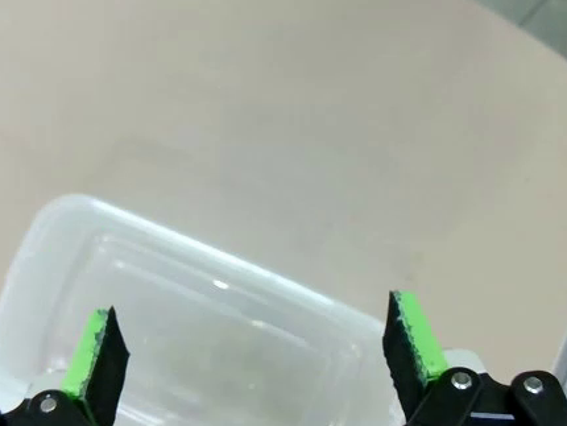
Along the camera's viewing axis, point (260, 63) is 467 millimeters out.
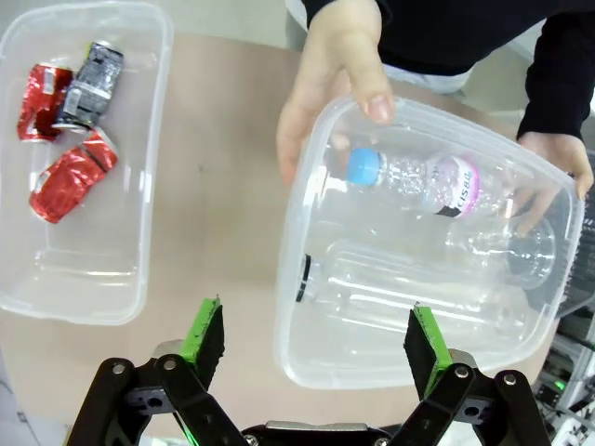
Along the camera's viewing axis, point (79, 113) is 320 millimeters out.
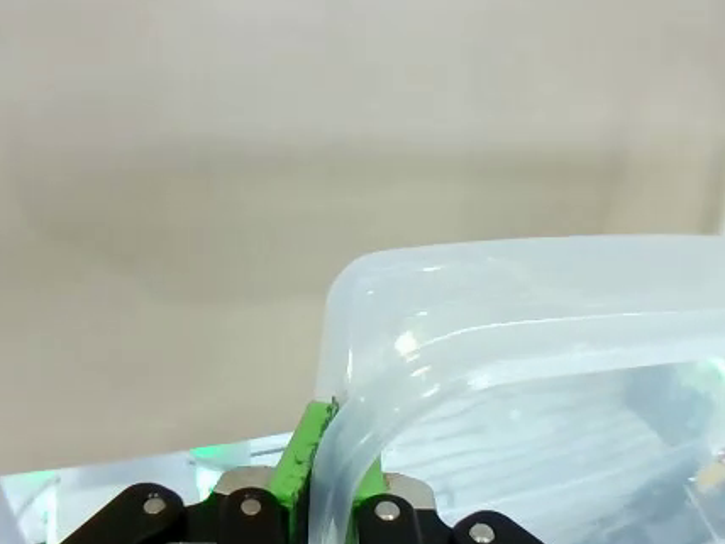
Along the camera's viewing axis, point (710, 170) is 440 millimeters out.
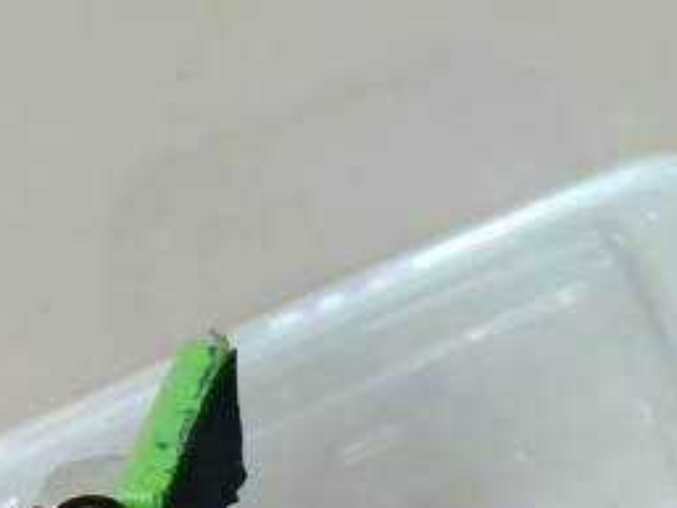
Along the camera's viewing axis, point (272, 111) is 416 millimeters out.
